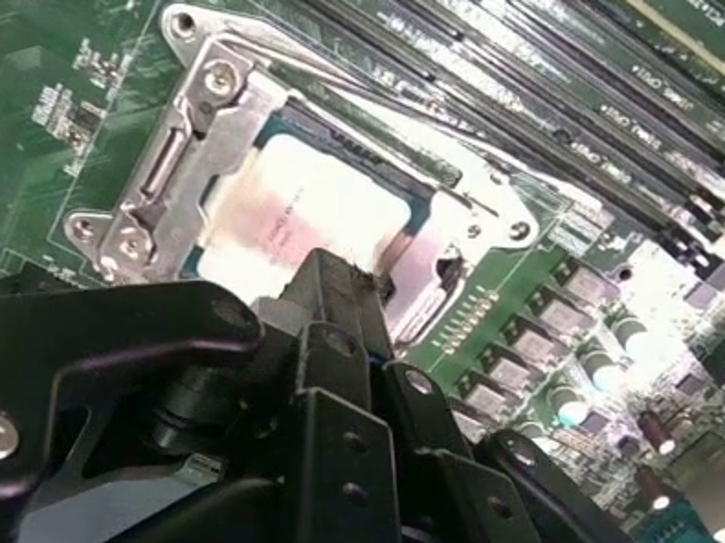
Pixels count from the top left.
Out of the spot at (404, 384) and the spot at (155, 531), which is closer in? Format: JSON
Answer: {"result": "spot at (155, 531)"}
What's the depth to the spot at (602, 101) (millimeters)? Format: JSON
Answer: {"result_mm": 179}
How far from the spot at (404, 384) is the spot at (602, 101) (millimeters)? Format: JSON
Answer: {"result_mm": 94}
